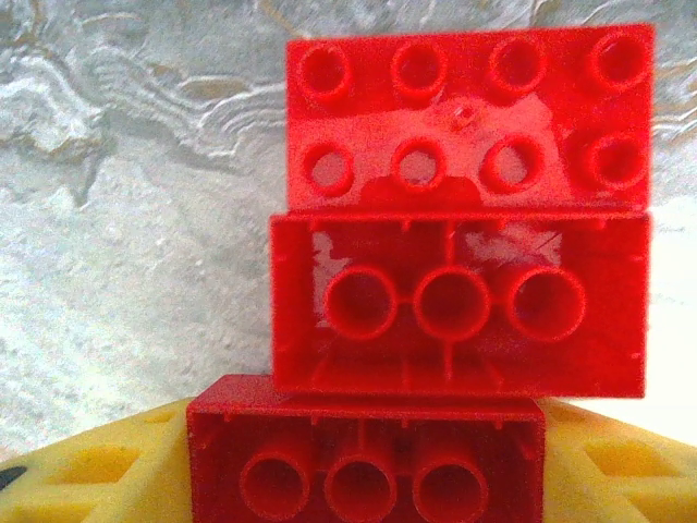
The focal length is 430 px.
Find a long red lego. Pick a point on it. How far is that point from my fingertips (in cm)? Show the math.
Where the fingertips would meet: at (359, 423), depth: about 9.3 cm
Long red lego: at (277, 457), depth: about 7.5 cm
Forward = object depth - fingertip depth = 7.5 - 9.3 = -1.8 cm
Right of the fingertips: about -1.5 cm
Down from the fingertips: about -0.1 cm
Distance = sqrt(forward^2 + right^2 + down^2) = sqrt((-1.8)^2 + (-1.5)^2 + (-0.1)^2) = 2.3 cm
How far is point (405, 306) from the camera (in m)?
0.08
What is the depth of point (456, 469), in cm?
7.7
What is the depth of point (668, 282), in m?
0.09
